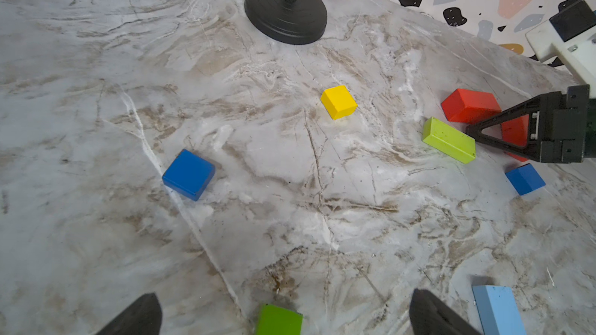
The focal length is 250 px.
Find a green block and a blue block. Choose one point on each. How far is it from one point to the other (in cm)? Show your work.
Green block: at (276, 334), depth ≈ 17.2 cm
Blue block: at (189, 174), depth ≈ 20.6 cm
Gap across the image ≈ 12.3 cm
Depth gap = 20.6 - 17.2 = 3.4 cm
Total distance = sqrt(gap across the image^2 + depth gap^2) = sqrt(12.3^2 + 3.4^2) = 12.8 cm
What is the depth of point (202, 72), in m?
0.273
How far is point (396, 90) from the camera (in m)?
0.341
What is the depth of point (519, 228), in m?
0.287
